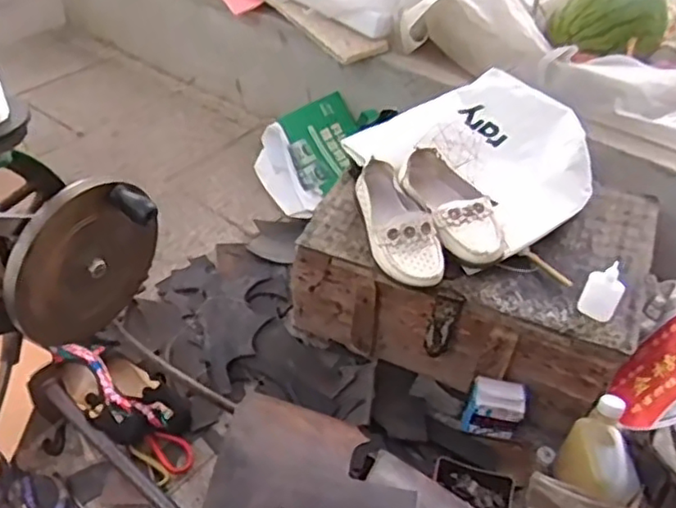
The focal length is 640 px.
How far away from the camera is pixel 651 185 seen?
1027 millimetres

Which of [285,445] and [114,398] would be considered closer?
[285,445]

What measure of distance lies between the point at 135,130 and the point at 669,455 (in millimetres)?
1304

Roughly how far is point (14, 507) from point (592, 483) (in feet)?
2.488

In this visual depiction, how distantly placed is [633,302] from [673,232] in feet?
0.816

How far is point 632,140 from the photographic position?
102.9cm

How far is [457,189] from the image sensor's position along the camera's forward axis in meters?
0.968

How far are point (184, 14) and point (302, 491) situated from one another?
124.6cm

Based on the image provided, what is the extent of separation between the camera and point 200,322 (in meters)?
1.080

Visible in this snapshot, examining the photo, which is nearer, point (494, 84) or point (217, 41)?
point (494, 84)

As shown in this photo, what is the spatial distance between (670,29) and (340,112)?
59.8cm

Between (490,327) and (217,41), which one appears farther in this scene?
(217,41)

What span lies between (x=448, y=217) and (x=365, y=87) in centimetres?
54.2

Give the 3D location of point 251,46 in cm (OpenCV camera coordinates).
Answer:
(-20.2, -45.8, 148.6)

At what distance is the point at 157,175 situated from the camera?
1425mm

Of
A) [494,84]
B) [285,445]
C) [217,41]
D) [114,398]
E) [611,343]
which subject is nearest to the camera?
[285,445]

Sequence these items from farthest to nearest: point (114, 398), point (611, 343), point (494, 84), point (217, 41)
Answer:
point (217, 41), point (494, 84), point (114, 398), point (611, 343)

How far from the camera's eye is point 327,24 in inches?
51.54

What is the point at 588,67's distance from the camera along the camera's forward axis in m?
1.069

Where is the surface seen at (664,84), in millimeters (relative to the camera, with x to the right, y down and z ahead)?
(483, -246, 1023)

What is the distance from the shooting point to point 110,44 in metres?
1.792

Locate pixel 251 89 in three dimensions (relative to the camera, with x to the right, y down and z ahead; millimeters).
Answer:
(-213, -386, 1570)

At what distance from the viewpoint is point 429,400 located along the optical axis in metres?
1.003
